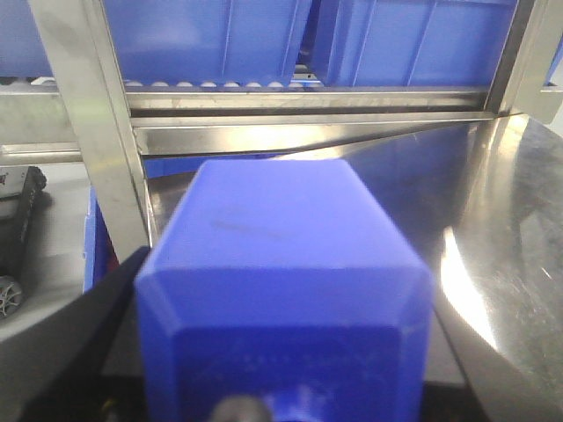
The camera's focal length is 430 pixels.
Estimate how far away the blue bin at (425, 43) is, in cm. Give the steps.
Actual size ≈ 28.4 cm
Opposite edges: (315, 43), (504, 43)
Apparent size = 504 - 315 = 189 px
Distance = focal length · actual size / apparent size = 430 · 28.4 / 189 = 64.6 cm
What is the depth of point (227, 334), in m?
0.067
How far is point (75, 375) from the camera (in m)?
0.067
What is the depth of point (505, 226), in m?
0.496
